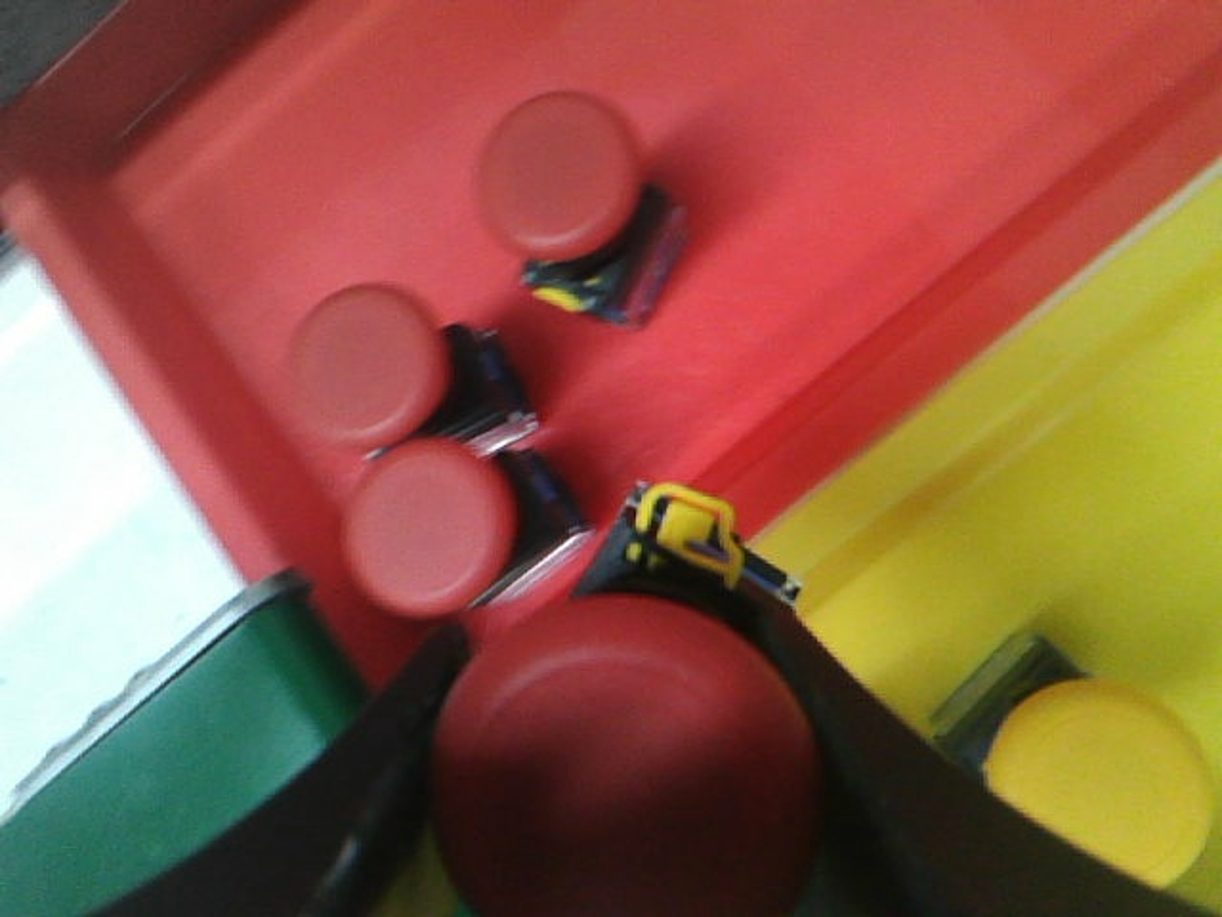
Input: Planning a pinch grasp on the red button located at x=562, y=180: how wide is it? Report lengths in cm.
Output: 3.7 cm
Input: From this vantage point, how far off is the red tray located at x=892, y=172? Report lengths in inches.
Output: 10.7 in
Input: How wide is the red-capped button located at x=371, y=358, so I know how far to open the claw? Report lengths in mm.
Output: 36 mm
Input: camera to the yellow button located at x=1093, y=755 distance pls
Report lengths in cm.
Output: 17.3 cm
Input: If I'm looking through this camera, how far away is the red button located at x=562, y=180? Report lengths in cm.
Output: 21.4 cm
